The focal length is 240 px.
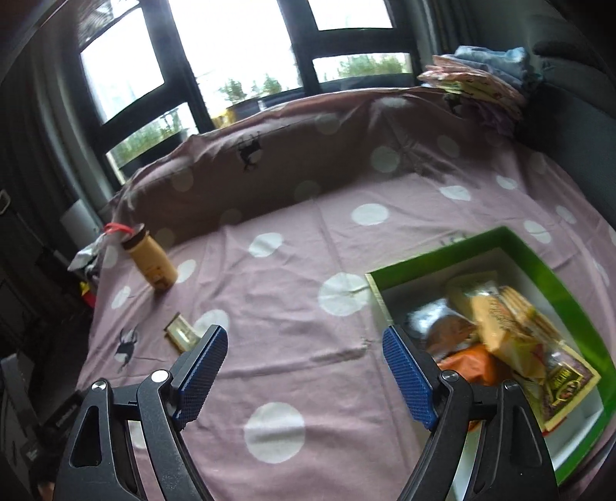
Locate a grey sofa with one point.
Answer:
[574, 116]

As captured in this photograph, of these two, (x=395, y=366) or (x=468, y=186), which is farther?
(x=468, y=186)

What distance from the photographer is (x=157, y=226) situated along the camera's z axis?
0.557m

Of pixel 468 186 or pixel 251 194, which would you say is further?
pixel 251 194

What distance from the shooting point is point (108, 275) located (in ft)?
1.597

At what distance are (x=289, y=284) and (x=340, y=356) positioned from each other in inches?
5.46

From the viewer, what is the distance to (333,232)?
15.93 inches

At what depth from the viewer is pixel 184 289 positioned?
40.7 cm

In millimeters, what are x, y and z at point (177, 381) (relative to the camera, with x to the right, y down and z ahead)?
(-45, 42, 67)

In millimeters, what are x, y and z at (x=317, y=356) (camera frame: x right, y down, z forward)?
(13, 103, 251)

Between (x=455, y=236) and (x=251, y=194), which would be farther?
(x=251, y=194)

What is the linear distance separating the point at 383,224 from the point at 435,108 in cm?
40.2

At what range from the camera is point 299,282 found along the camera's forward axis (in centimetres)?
34.3

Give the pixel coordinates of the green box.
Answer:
[539, 254]

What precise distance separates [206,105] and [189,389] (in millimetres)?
1272

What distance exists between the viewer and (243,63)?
0.855 metres

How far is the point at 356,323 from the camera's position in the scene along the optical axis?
0.880 ft

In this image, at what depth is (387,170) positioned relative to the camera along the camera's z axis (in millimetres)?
491
